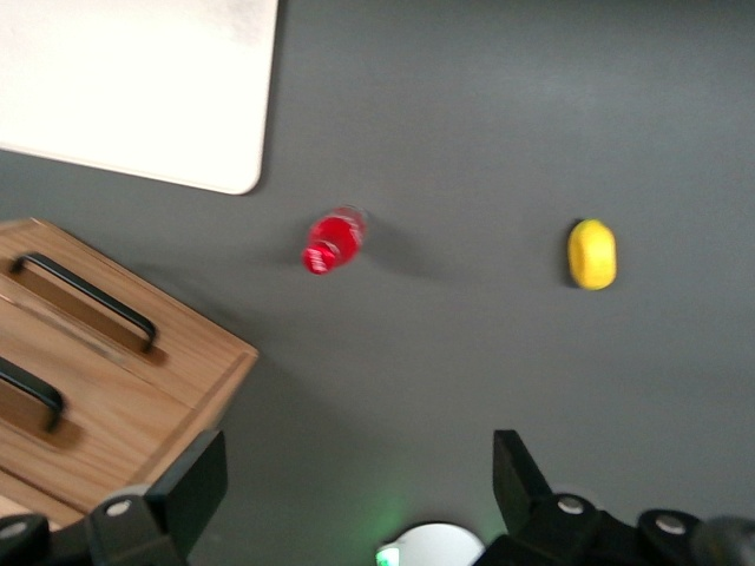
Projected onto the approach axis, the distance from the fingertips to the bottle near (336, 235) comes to 30 cm.
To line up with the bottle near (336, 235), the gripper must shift left.
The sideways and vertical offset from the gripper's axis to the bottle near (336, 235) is 4 cm to the left and 6 cm up.
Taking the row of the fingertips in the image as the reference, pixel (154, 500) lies below it.
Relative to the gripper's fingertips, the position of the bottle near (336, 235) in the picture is higher.
